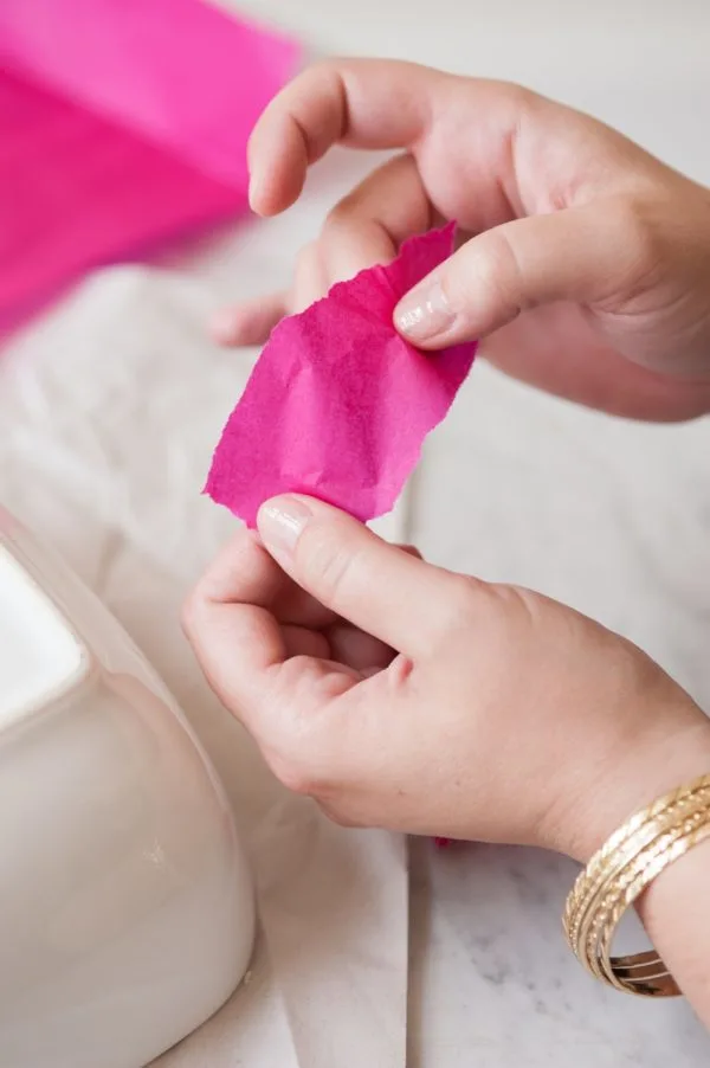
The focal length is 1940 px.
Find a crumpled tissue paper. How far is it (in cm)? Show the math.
Location: (340, 398)
Opposite edges: (243, 519), (453, 225)
Size in pixels = sqrt((453 - 243)^2 + (519 - 225)^2) = 361 px
True size ≈ 8.0 cm
Depth = focal length * true size / size in pixels = 1940 * 8.0 / 361 = 43.0 cm
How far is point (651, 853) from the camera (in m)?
0.40
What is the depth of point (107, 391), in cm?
60.5
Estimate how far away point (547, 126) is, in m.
0.49
